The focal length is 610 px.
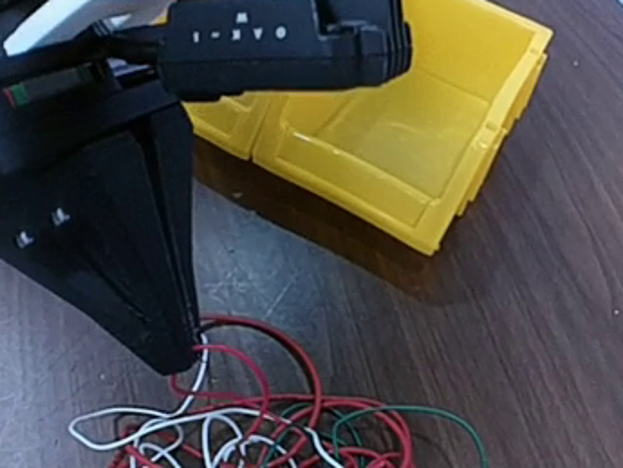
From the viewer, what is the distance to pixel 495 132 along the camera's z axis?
314 mm

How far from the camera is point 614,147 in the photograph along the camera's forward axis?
0.431 metres

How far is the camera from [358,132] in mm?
411

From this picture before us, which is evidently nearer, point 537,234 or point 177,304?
point 177,304

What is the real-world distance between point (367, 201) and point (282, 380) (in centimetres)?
10.7

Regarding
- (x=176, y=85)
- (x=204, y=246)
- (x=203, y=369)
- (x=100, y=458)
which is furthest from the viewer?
(x=204, y=246)

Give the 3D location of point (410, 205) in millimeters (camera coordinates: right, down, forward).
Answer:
(53, -16, 327)

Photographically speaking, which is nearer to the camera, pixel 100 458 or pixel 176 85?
pixel 176 85

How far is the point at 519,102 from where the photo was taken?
1.170ft

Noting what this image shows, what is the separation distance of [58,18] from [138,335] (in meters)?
0.097

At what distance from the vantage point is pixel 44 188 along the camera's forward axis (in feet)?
0.505

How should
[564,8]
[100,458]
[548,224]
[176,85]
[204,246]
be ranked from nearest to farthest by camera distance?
[176,85]
[100,458]
[204,246]
[548,224]
[564,8]

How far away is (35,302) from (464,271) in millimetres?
250

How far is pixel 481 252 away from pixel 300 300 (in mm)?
115

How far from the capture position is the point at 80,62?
0.490 feet

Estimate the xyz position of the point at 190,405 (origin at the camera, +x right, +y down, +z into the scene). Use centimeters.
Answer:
(-6.2, 8.5, 29.6)

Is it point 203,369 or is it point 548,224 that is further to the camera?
point 548,224

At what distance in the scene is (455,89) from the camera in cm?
44.6

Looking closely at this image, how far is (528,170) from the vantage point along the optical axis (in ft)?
1.332

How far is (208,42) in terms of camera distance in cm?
12.6

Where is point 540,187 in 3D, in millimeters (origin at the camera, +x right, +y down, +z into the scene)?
(156, -33, 398)

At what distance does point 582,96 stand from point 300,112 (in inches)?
9.89

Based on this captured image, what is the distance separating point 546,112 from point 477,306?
7.54 inches
